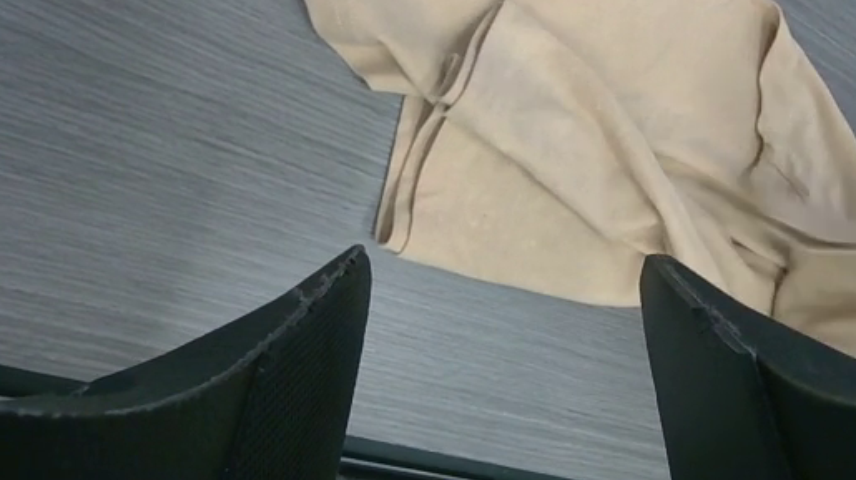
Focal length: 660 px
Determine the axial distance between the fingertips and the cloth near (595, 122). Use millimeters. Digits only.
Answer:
182
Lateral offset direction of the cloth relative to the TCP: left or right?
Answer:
right
